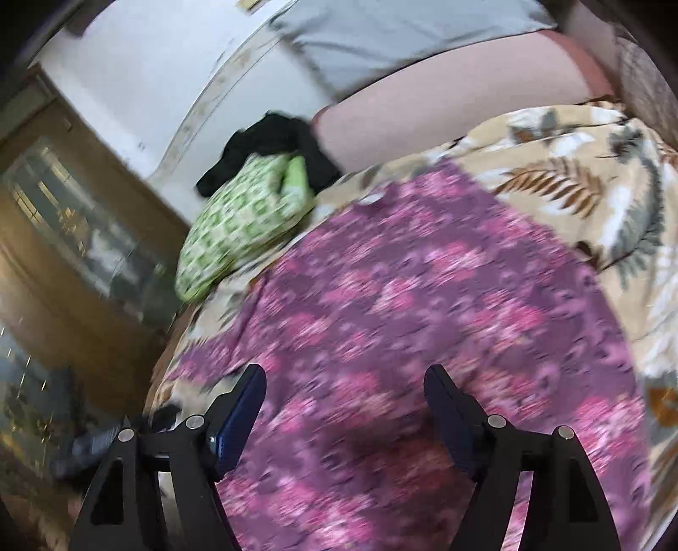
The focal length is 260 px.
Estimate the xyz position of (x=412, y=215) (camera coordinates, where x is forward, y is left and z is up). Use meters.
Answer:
(0.345, -0.102, 0.119)

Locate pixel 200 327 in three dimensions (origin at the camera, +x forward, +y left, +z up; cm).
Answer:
(60.8, 36.3, -7.1)

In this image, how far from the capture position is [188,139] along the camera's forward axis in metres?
0.81

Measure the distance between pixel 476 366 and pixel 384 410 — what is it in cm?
8.3

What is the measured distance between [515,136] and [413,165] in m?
0.21

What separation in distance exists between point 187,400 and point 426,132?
0.69m

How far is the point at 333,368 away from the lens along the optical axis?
27.3 cm

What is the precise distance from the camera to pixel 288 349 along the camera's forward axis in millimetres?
316

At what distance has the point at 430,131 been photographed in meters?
0.41

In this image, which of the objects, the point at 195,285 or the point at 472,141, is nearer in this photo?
the point at 472,141

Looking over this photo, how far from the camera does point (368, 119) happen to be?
17.82 inches

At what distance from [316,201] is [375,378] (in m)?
0.48

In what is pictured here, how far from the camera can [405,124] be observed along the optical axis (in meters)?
0.42

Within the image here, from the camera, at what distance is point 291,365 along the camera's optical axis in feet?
1.00

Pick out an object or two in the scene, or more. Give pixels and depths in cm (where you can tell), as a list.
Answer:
- wooden cabinet [63,221]
- black garment [271,143]: 57.1 cm
- blanket [593,182]

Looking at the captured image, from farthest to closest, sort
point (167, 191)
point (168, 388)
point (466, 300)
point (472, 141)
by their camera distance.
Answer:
point (167, 191), point (168, 388), point (472, 141), point (466, 300)

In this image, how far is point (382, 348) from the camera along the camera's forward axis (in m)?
0.25

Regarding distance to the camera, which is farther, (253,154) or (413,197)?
(253,154)
